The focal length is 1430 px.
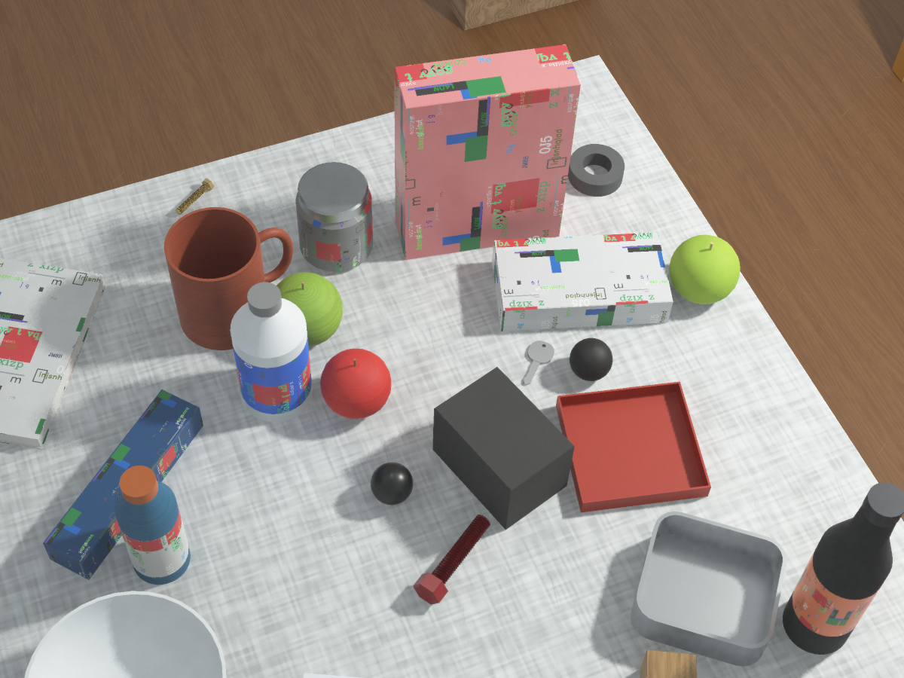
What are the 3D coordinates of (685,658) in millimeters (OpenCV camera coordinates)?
(198, 271, 1217)

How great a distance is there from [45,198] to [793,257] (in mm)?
1358

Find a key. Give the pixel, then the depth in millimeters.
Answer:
[538, 358], 1436 millimeters

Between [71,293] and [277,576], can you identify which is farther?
[71,293]

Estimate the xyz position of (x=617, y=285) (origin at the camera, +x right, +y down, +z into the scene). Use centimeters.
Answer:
(16.7, -5.4, 144.9)

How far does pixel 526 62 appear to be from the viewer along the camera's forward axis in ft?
4.458

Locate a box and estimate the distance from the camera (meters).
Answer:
[581, 282], 1.450 meters

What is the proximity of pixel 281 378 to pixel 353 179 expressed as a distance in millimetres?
236

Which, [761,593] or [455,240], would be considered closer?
[761,593]

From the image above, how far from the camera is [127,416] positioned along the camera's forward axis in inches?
54.64

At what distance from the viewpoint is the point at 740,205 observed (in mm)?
2640

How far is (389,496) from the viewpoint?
131.4 cm

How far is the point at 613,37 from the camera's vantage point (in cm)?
288.5

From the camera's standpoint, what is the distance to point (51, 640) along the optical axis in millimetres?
1204

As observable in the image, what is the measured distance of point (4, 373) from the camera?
1.390m

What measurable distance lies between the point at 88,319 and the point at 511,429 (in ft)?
1.491

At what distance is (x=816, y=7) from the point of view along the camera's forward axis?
9.688 feet

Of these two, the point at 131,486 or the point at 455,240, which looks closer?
the point at 131,486

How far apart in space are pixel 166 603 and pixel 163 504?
9.0cm
